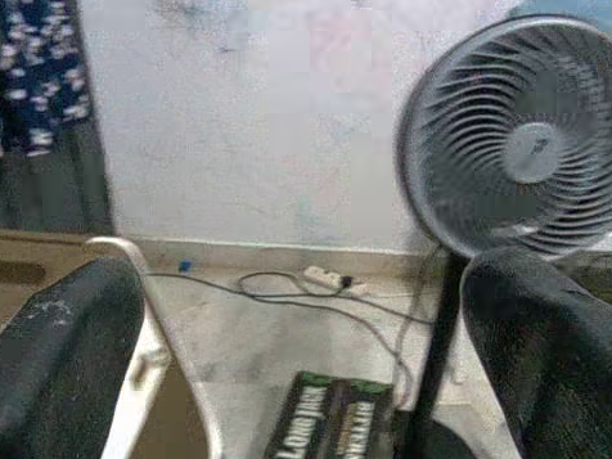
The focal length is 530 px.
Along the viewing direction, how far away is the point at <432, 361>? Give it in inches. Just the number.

32.7

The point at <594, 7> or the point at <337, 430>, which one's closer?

point at <337, 430>

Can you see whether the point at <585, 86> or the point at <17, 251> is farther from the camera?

point at <585, 86>

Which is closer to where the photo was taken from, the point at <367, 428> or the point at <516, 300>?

point at <516, 300>

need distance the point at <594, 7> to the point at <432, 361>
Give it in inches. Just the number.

33.8

